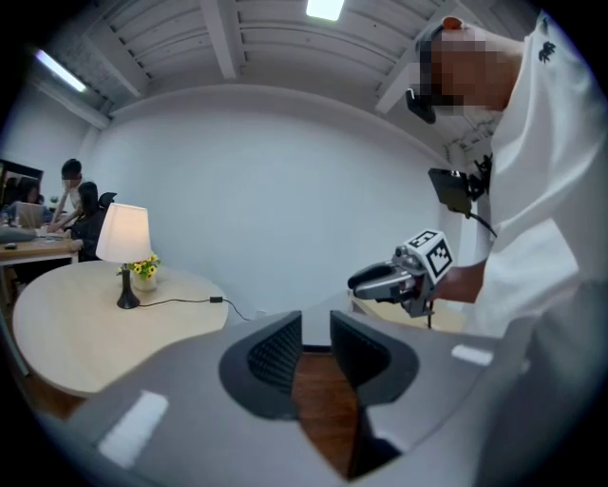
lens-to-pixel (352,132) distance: 1.296 m
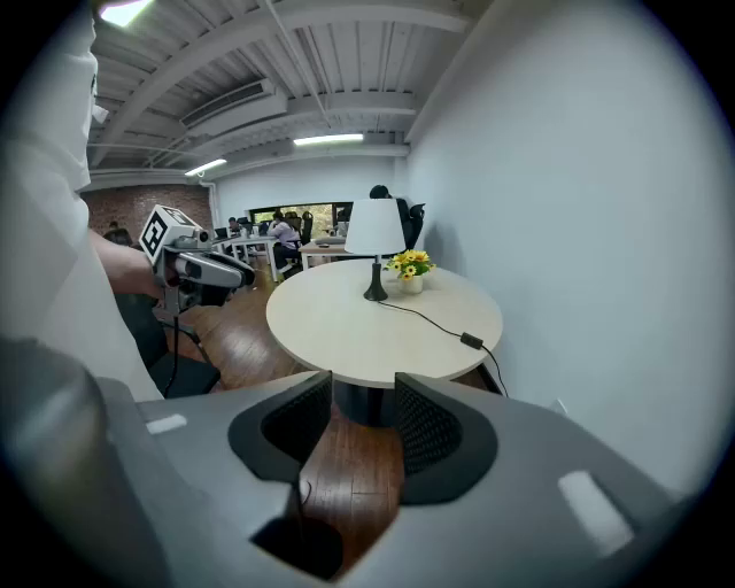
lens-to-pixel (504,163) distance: 0.799 m
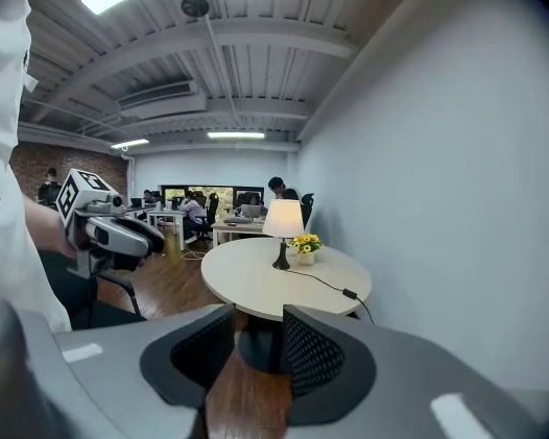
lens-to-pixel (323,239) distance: 2.380 m
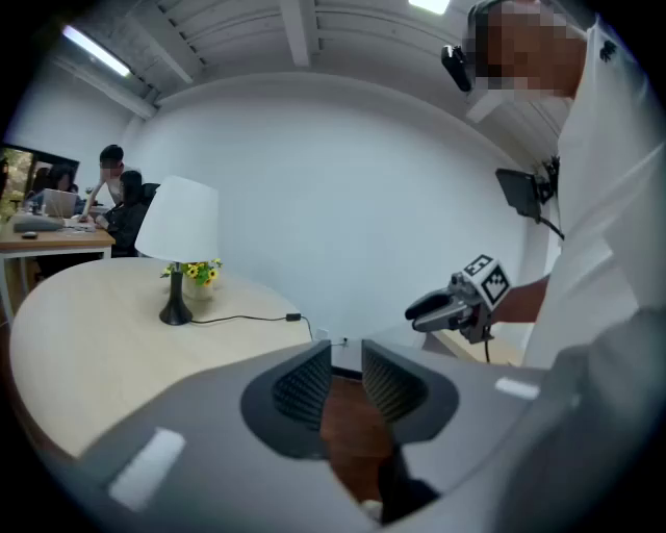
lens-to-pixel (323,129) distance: 1.060 m
